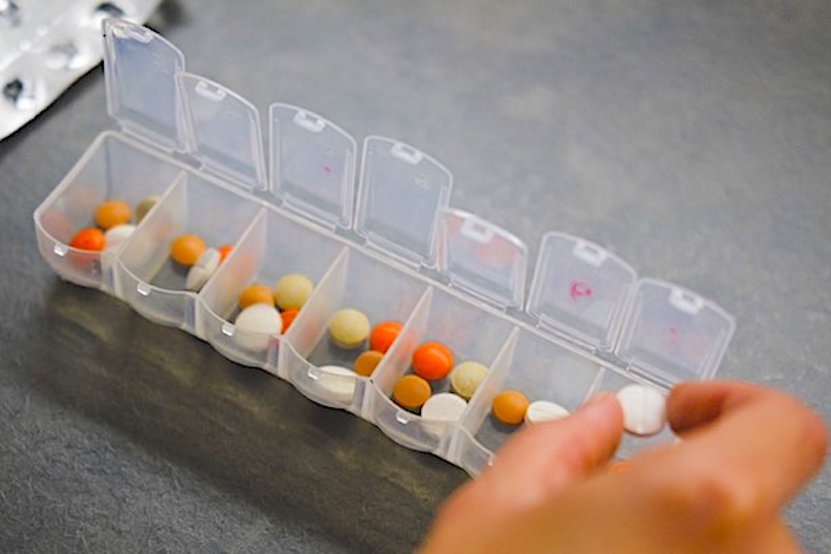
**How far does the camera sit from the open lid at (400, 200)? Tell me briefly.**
Looks like 42.6 cm.

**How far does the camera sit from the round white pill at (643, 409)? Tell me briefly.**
Looks like 39.7 cm.

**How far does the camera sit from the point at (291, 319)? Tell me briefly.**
Looks like 43.1 cm.

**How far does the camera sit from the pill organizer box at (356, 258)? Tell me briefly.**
Looks like 43.5 cm.

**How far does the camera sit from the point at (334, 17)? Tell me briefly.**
Looks like 49.3 cm.

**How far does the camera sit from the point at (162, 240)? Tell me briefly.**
Looks like 44.4 cm.

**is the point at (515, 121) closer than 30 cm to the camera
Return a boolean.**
false

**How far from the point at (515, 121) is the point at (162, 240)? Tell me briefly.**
~8.7 cm

